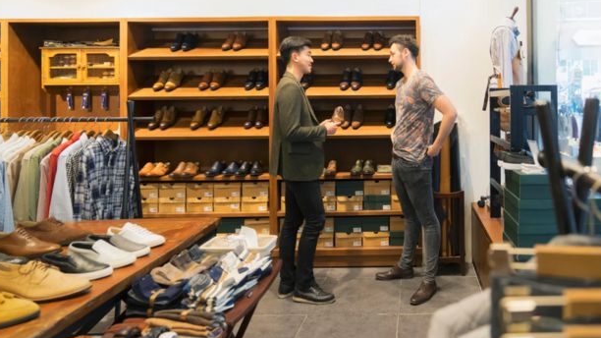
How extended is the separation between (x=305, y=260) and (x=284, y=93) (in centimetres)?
105

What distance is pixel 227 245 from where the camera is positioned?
242 cm

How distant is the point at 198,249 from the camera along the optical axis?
7.55 ft

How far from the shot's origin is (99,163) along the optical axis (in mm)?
3457

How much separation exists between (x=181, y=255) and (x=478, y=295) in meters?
1.31

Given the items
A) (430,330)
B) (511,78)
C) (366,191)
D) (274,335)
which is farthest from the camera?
(366,191)

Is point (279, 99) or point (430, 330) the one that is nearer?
point (430, 330)

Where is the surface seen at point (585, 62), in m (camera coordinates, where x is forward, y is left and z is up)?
(3.18, -1.53, 0.57)

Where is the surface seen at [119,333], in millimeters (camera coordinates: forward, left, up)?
(1552, 475, -432)

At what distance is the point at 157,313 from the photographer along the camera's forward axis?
5.70 ft

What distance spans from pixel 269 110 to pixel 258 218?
874mm

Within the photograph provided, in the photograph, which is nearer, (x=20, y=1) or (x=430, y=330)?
(x=430, y=330)

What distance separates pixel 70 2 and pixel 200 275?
3.84 m

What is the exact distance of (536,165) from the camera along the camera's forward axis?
291 centimetres

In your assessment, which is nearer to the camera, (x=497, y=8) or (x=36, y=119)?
(x=36, y=119)

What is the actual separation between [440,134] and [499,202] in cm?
78

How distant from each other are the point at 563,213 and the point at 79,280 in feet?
4.48

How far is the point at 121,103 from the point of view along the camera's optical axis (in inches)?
186

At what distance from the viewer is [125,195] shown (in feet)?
10.8

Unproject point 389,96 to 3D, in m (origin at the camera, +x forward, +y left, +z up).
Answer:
(4.69, -0.70, 0.57)

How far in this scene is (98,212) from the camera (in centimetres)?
344

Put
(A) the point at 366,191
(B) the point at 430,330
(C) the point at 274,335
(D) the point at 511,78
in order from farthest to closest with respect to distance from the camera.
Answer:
(A) the point at 366,191 > (D) the point at 511,78 > (C) the point at 274,335 > (B) the point at 430,330

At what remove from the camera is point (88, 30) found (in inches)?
206
